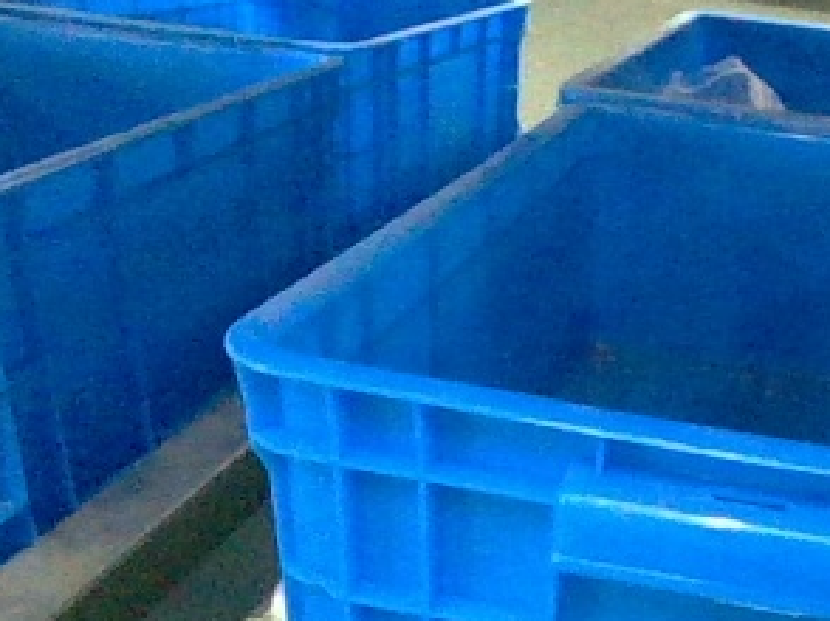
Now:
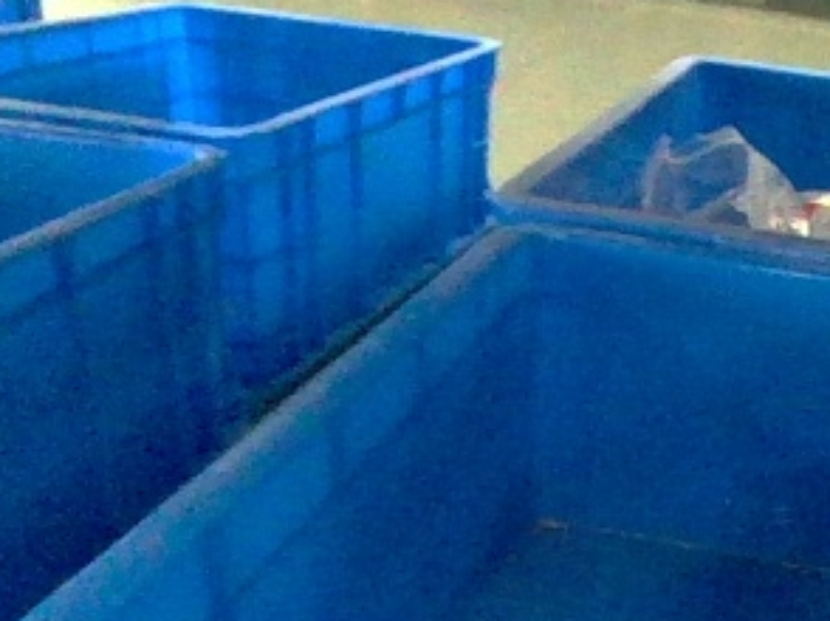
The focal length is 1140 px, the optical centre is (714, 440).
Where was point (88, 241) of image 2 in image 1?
[258, 108]
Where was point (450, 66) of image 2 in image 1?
[493, 14]
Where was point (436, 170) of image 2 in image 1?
[480, 103]
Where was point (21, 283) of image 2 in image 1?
[219, 131]
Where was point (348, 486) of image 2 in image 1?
[490, 247]
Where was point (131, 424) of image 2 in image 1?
[278, 261]
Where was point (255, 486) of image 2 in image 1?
[447, 217]
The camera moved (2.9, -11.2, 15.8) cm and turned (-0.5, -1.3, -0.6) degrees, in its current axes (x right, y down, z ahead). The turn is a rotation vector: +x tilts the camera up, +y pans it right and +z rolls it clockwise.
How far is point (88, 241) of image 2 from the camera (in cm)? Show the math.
In image 1: (258, 108)
Lens distortion: small
Corrected for the turn = (258, 108) rotated by (0.5, 1.3, 0.6) degrees = (290, 96)
Shift in x = 290 - 88 = 202 px
Pixels from centre = 290 - 714 = -424 px
Depth = (focal length * move right - pixels from centre * move ahead) / shift = (1140 * 2.9 - (-424) * 15.8) / 202 = (3306 - (-6699.2)) / 202 = 10005.2 / 202 = 49.5 cm
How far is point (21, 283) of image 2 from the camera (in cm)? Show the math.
In image 1: (219, 131)
Lens distortion: small
Corrected for the turn = (219, 131) rotated by (0.5, 1.3, 0.6) degrees = (252, 118)
Shift in x = 252 - 21 = 231 px
Pixels from centre = 252 - 714 = -462 px
Depth = (focal length * move right - pixels from centre * move ahead) / shift = (1140 * 2.9 - (-462) * 15.8) / 231 = (3306 - (-7299.6)) / 231 = 10605.6 / 231 = 45.9 cm
